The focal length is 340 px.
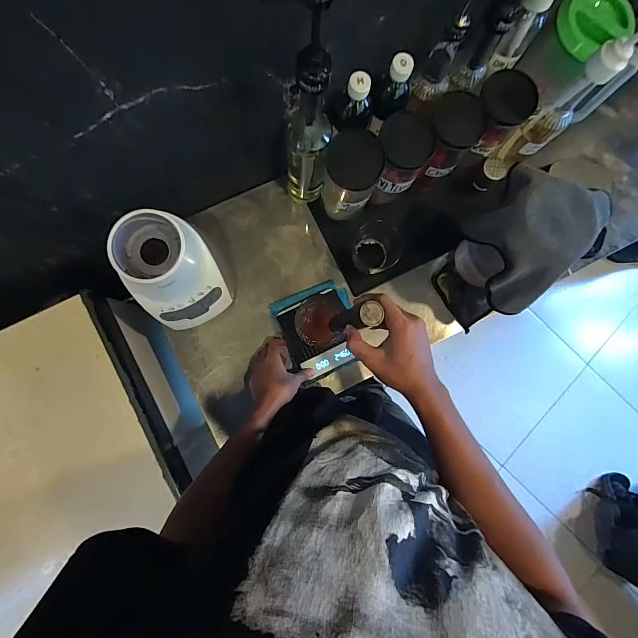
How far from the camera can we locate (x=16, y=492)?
1.899ft

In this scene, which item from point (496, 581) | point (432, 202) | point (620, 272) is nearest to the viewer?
point (496, 581)

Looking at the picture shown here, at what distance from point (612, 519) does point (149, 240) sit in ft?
6.315

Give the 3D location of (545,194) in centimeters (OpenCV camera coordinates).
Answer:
(32.9, -18.0, 51.0)

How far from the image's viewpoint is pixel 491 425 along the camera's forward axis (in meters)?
1.555

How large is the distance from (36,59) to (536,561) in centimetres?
67.4

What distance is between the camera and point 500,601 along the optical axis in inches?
8.08

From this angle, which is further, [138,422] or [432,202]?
[432,202]

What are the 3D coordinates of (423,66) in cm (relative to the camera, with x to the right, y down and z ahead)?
(16.3, -39.5, 55.5)

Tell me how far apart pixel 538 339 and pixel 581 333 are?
21.93 inches

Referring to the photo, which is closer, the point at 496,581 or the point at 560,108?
the point at 496,581

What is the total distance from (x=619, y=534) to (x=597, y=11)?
1.605m

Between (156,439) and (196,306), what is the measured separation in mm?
245

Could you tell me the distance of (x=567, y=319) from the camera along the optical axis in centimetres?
196.9

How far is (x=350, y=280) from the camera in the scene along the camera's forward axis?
2.390 ft

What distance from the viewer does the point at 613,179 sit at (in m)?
0.847

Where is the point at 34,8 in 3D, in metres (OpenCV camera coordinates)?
(-0.237, -0.257, 0.292)

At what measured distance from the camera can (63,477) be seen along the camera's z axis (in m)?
0.591

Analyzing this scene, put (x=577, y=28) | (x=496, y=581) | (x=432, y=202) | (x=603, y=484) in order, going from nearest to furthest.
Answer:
(x=496, y=581), (x=577, y=28), (x=432, y=202), (x=603, y=484)

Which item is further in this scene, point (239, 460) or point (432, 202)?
point (432, 202)

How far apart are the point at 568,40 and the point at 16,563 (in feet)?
4.052

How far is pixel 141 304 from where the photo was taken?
580 millimetres

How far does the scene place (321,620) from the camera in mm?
169
